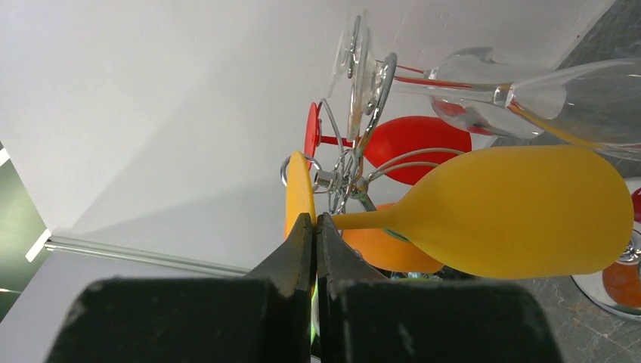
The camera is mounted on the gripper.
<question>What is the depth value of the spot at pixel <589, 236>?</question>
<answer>Approximately 16.2 cm.</answer>
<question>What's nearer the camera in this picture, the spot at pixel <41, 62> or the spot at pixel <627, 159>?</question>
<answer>The spot at pixel <627, 159>, I think.</answer>
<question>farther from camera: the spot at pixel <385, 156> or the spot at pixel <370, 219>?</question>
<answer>I think the spot at pixel <385, 156>.</answer>
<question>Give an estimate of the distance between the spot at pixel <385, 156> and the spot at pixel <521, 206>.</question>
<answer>~19.7 cm</answer>
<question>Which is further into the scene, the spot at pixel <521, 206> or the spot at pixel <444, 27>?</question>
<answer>The spot at pixel <444, 27> is the farther one.</answer>
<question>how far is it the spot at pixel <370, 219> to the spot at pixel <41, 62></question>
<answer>My estimate is 66.8 cm.</answer>
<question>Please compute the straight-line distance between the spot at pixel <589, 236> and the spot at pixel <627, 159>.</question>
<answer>Straight line: 26.3 cm.</answer>
